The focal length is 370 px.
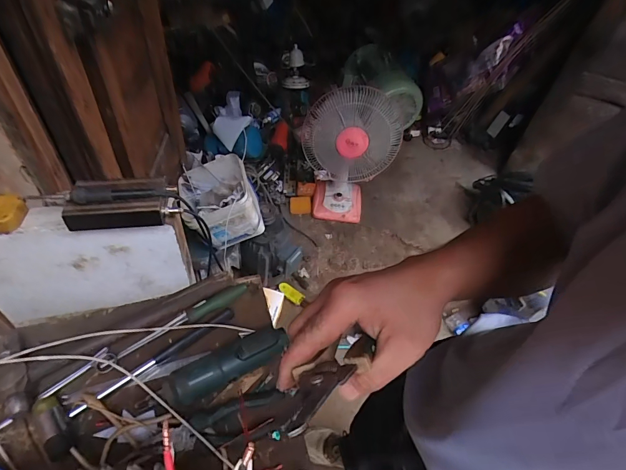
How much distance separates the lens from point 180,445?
45.2cm

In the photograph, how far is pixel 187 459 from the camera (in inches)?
17.69

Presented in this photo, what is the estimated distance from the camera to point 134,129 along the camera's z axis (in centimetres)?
104.7

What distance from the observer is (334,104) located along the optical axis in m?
1.378

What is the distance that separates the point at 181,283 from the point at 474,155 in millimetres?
1853

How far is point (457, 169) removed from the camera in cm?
203.3

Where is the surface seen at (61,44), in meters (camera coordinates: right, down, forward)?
(-0.514, -0.388, 0.710)

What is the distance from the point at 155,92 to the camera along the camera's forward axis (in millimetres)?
1243

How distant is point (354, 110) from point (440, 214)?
723 mm

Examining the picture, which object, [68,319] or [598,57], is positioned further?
[598,57]

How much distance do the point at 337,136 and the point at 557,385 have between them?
1.299 m

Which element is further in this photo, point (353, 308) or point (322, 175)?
point (322, 175)

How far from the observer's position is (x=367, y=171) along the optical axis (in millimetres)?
1602

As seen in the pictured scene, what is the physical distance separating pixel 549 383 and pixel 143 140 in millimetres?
1175

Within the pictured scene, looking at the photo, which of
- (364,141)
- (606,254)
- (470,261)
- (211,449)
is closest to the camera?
(606,254)

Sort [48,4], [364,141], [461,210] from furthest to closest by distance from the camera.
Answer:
[461,210] → [364,141] → [48,4]

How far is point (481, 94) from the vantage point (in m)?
1.994

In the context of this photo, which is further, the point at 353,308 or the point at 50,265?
the point at 50,265

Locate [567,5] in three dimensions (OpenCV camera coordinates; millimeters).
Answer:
(1032, -940, 1606)

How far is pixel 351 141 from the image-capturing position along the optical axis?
4.833ft

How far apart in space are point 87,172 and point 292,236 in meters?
0.941

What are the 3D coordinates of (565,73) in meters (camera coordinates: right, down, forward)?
(1.010, -0.652, 1.583)

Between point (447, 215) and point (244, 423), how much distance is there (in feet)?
5.105
